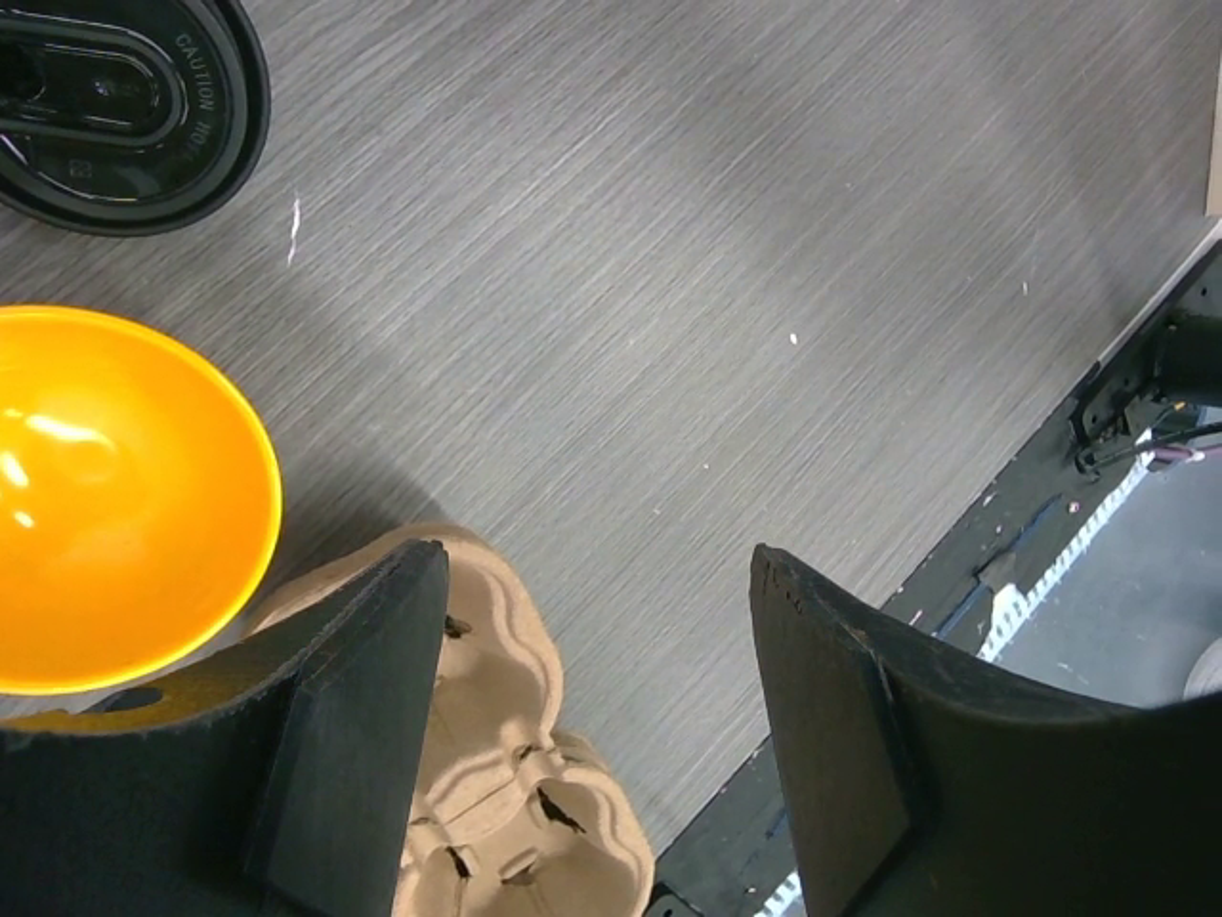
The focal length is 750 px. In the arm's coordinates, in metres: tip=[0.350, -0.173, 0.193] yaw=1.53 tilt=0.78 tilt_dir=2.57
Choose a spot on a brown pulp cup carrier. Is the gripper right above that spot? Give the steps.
Brown pulp cup carrier: at (485, 831)
Spot straight below the gripper: (401, 419)
Offset right in the picture: about 0.010 m
Offset up in the picture: about -0.154 m
Picture right, in the arm's axes = (cos(yaw), sin(yaw)) = (cos(1.53), sin(1.53)) = (0.041, 0.999)
Picture up, in the arm's axes = (-sin(yaw), cos(yaw)) = (-0.999, 0.041)
Move = offset right * picture right + offset up * picture up = 0.010 * (0.041, 0.999) + (-0.154) * (-0.999, 0.041) = (0.154, 0.004) m
Target = tip + move = (0.350, -0.173) + (0.154, 0.004) = (0.504, -0.169) m
Distance to move = sqrt(0.154^2 + 0.004^2) = 0.154 m
Lined up (within 0.02 m)? 0.154 >= 0.02, so no
